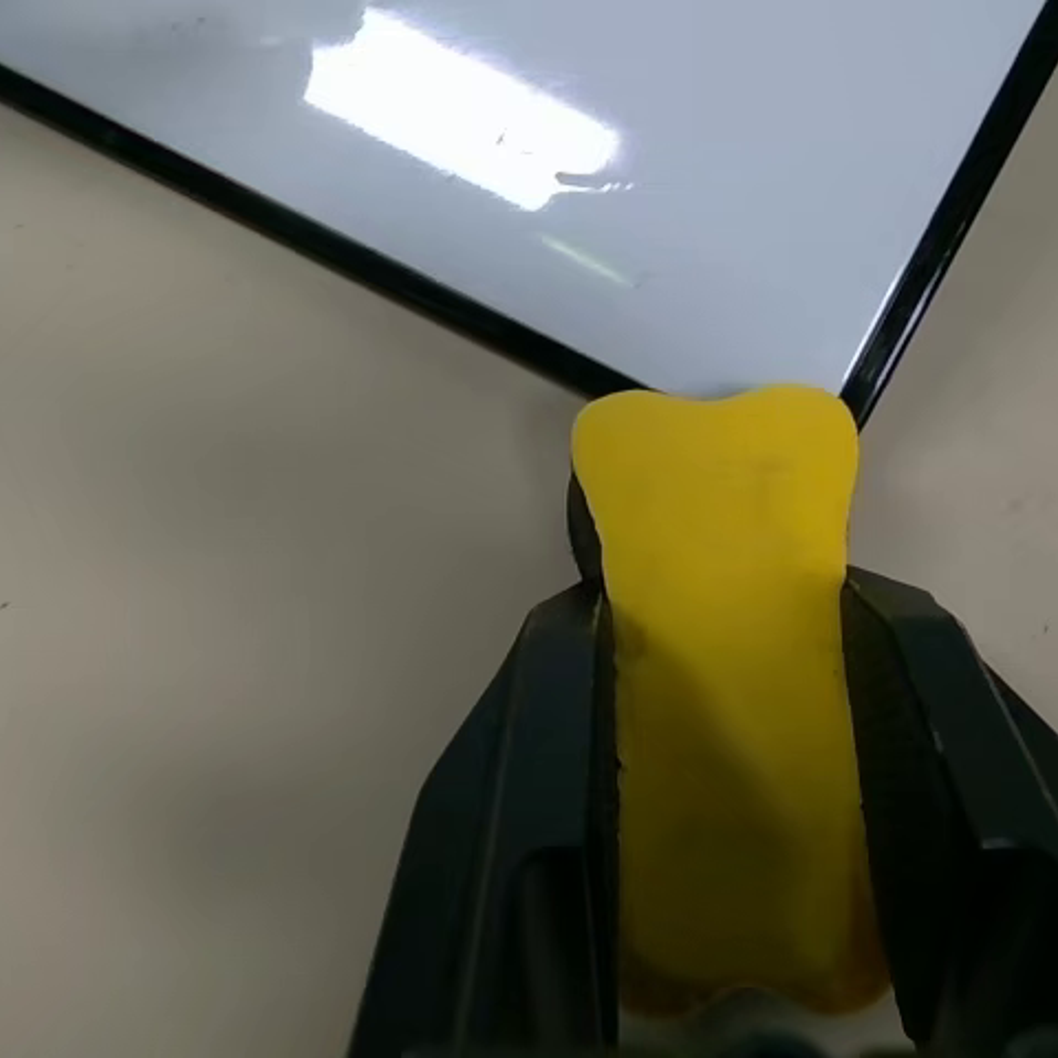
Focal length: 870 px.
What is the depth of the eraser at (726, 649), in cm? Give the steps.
Actual size: about 6.0 cm
Edges: (712, 399), (746, 987)
Size in the image = sqrt((746 - 712)^2 + (987 - 399)^2) = 589 px
Depth = focal length * actual size / size in the image = 870 * 6.0 / 589 = 8.9 cm
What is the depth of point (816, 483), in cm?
9.6
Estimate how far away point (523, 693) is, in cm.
7.2
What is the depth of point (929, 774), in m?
0.067
